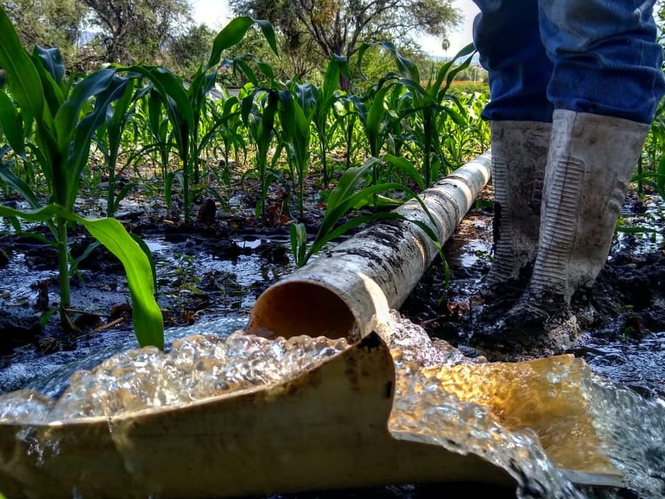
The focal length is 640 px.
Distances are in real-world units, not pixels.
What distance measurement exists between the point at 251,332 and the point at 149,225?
1664 millimetres

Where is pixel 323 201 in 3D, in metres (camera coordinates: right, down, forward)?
(-0.05, -0.28, 3.71)

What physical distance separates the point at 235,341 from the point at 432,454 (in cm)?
46

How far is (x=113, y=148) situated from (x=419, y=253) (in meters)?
1.23

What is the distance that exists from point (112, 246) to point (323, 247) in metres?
1.09

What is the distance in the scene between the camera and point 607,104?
1.52 m

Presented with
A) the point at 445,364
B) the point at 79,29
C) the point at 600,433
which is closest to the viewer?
the point at 600,433

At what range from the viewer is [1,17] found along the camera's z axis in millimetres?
1083

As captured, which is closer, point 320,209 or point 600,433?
point 600,433

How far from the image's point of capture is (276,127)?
3309 millimetres

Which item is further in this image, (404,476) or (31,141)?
(31,141)

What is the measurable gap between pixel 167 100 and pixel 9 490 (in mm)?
2215

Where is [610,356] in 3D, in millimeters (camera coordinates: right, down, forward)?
(653, 251, 1458)

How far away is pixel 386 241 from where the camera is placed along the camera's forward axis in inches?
70.6

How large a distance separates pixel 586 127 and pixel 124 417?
1266mm

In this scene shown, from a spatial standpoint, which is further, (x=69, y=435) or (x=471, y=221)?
(x=471, y=221)

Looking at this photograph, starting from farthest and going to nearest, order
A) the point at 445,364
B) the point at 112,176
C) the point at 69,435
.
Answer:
the point at 112,176 > the point at 445,364 > the point at 69,435

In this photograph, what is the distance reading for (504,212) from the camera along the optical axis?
2.01 meters

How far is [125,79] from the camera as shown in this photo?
2.11 m

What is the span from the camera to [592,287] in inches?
68.7

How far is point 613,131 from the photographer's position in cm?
154

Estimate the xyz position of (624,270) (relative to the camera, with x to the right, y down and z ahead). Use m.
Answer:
(1.00, 0.07, 2.12)

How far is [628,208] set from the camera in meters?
3.56
